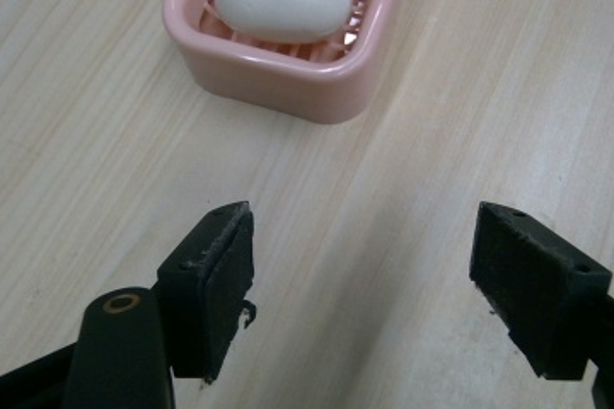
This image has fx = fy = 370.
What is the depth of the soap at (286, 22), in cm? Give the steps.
Real span ≈ 4.6 cm
Edges: (224, 22), (347, 22)
Span in pixels = 347 - 224 = 123 px
Depth = focal length · real span / span in pixels = 370 · 4.6 / 123 = 13.8 cm
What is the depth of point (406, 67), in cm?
16.8
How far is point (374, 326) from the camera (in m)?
0.145
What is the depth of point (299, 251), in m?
0.151
